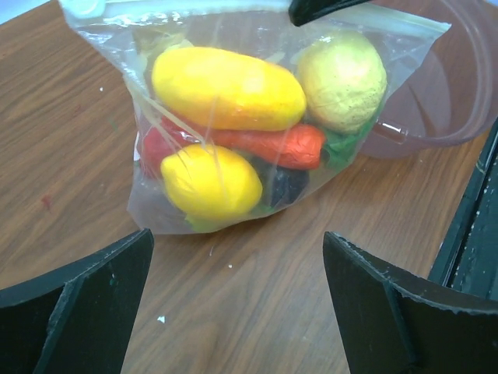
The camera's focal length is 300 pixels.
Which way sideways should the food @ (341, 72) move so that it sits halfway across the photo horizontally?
Left.
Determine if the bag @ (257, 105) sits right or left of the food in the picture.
Left.
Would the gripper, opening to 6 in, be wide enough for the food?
Yes.
